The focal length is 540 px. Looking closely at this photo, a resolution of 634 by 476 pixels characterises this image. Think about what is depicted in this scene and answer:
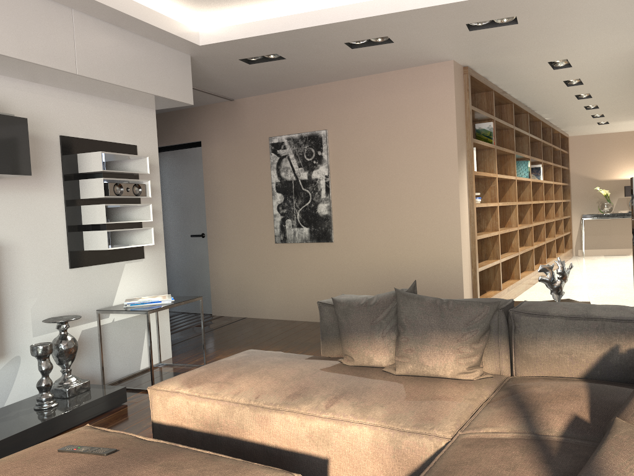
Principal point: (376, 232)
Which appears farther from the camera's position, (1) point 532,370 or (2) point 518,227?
(2) point 518,227

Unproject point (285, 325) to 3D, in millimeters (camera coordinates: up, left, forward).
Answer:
(-980, 975, 5778)

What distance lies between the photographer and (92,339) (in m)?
3.88

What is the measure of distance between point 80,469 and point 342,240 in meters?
4.10

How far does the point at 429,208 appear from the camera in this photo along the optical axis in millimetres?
5169

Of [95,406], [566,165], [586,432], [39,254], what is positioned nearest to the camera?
[586,432]

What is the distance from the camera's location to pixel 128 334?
420cm

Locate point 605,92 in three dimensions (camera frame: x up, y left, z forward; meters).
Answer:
(1.76, -2.89, 6.87)

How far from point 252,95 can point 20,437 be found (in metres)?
4.12

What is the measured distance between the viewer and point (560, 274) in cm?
308

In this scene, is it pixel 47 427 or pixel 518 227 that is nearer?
pixel 47 427

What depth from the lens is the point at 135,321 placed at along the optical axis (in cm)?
428

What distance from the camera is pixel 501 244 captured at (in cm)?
704

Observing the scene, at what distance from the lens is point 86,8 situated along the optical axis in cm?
337

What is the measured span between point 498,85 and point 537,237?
325cm

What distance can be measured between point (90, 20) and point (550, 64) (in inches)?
159

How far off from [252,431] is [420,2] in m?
2.85

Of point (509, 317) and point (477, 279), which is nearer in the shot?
point (509, 317)

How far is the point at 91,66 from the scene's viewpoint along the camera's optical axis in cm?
348

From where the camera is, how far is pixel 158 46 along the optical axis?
160 inches

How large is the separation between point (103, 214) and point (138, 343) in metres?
1.14

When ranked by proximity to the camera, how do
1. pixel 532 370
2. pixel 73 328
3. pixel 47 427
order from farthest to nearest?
pixel 73 328, pixel 47 427, pixel 532 370

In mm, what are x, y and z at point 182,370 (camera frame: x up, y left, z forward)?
(-1071, 1509, 4221)
